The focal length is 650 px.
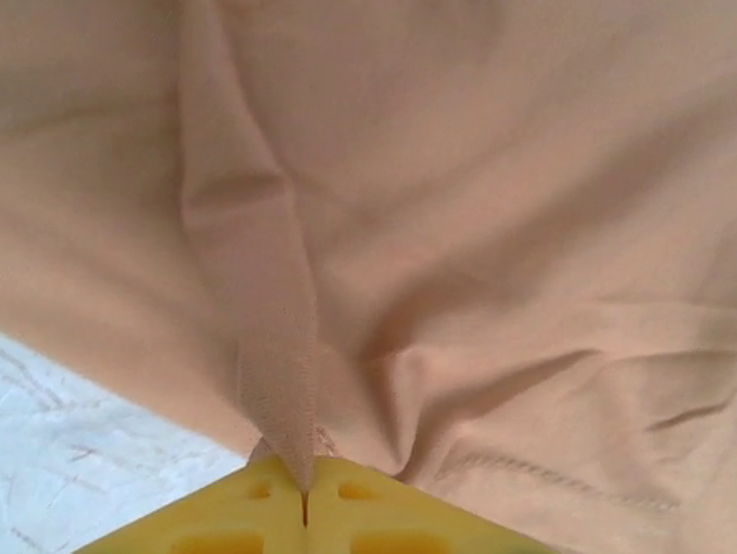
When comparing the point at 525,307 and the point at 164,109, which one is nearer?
the point at 164,109

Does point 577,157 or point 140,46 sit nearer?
point 140,46

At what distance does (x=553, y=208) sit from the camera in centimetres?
12.8

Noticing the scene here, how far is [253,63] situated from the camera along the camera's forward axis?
106 mm

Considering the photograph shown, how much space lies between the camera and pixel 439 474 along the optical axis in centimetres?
14.6

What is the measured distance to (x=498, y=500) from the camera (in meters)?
0.154

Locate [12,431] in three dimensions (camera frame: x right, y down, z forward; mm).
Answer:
(-76, 33, 131)

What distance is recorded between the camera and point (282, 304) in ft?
0.384

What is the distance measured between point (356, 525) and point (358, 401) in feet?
0.200

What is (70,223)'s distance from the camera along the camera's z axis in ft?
0.367

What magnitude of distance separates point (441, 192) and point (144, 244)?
0.056 m

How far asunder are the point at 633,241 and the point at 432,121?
0.161 feet

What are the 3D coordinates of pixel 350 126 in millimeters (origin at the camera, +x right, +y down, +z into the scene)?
(-3, -27, 113)

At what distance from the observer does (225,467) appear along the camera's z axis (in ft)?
0.479

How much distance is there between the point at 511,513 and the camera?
0.515 feet

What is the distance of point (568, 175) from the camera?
126 millimetres

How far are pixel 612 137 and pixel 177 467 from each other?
114 millimetres

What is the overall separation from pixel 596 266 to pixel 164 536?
0.322ft

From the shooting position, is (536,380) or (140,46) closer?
(140,46)

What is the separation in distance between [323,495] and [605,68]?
0.089 meters

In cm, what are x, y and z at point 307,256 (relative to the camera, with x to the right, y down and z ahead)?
(-1.2, -0.4, 12.0)
